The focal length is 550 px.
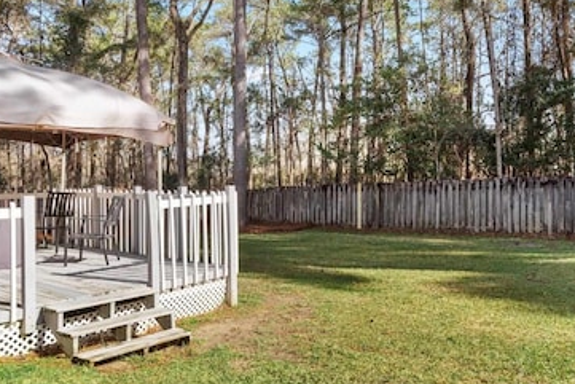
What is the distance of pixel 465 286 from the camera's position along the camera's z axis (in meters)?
6.00

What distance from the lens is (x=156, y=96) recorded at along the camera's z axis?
31.5 m

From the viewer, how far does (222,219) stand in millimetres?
5552

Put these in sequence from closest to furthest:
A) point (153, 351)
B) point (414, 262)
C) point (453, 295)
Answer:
point (153, 351), point (453, 295), point (414, 262)

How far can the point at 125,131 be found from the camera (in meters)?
5.63

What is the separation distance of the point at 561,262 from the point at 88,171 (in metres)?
30.6

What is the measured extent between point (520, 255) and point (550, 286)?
7.87 ft

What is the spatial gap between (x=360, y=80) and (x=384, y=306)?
10869 millimetres

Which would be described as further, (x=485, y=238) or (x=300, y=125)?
(x=300, y=125)

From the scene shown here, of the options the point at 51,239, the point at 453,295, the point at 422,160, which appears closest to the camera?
the point at 453,295

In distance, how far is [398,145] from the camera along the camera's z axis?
15126 millimetres

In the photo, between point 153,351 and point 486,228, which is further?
point 486,228

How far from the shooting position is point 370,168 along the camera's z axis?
50.6 feet

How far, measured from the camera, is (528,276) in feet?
21.1

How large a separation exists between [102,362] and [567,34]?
645 inches

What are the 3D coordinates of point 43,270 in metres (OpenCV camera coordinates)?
(-2.47, 0.79, 5.96)

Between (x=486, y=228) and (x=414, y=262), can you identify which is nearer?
(x=414, y=262)

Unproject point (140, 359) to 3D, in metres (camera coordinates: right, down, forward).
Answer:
(-1.00, 1.15, 4.00)

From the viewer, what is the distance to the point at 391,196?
1341 centimetres

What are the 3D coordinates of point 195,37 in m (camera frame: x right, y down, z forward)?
(-4.72, -8.03, 28.81)

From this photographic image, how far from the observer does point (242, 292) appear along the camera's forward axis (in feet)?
20.3

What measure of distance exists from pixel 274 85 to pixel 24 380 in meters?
23.4

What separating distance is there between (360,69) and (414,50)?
169 cm
